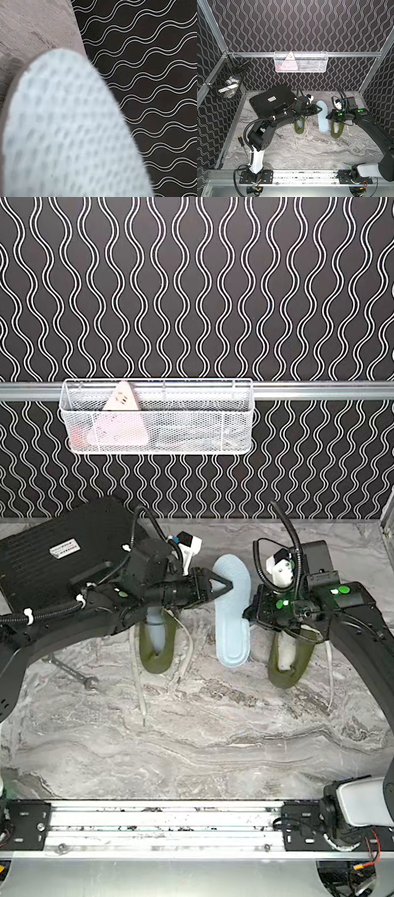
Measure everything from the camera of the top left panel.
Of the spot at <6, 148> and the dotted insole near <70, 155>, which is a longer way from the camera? dotted insole near <70, 155>
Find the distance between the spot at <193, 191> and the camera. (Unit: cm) 55.0
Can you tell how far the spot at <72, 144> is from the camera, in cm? 8.8
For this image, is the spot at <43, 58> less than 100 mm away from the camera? Yep
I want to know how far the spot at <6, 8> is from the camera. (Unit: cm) 33.6
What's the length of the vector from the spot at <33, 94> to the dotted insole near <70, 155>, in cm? 2.6
